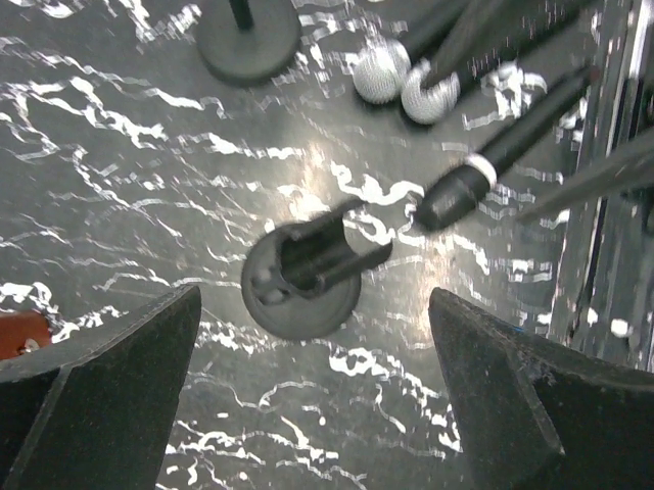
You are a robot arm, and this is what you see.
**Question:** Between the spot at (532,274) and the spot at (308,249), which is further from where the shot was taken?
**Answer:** spot at (532,274)

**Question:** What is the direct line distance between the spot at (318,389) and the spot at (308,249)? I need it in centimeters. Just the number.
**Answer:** 23.0

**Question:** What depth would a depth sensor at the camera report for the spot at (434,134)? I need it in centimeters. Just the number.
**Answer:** 40.8

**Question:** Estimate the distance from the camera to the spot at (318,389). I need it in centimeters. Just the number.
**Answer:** 38.4

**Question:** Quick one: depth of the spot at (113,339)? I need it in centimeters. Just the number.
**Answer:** 9.1

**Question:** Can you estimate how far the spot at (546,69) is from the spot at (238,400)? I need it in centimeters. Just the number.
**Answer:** 46.0

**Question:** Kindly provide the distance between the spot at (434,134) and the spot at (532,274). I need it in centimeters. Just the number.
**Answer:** 17.1

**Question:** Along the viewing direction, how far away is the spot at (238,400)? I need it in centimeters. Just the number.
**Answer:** 38.3

